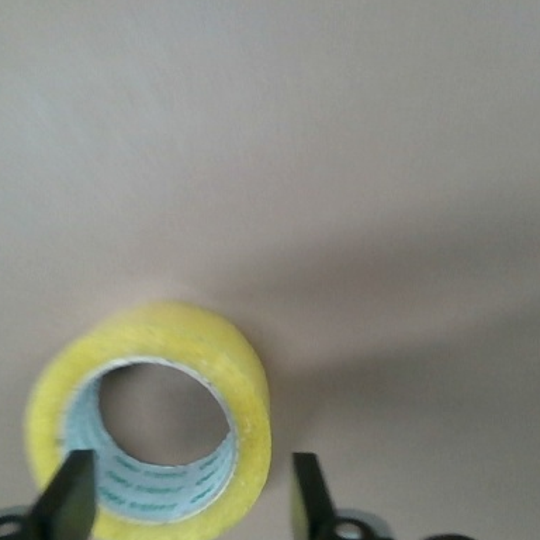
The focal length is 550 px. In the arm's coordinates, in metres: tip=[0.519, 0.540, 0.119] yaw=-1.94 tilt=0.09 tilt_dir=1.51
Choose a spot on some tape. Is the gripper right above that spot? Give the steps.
Tape: at (155, 508)
Going straight down, the gripper lands at: (217, 405)
Error right in the image ≈ -0.032 m
Error up in the image ≈ -0.056 m
Image right, in the arm's axes = (cos(yaw), sin(yaw)) = (cos(-1.94), sin(-1.94)) = (-0.361, -0.933)
Image up, in the arm's axes = (-sin(yaw), cos(yaw)) = (0.933, -0.361)
Move = error right · image right + error up · image up = -0.032 · (-0.361, -0.933) + (-0.056) · (0.933, -0.361) = (-0.041, 0.050) m
New position = tip + move = (0.519, 0.540) + (-0.041, 0.050) = (0.478, 0.590) m
Distance to move = √((-0.041)² + 0.050²) = 0.065 m
Lined up (within 0.02 m)? 0.065 ≥ 0.02, so no
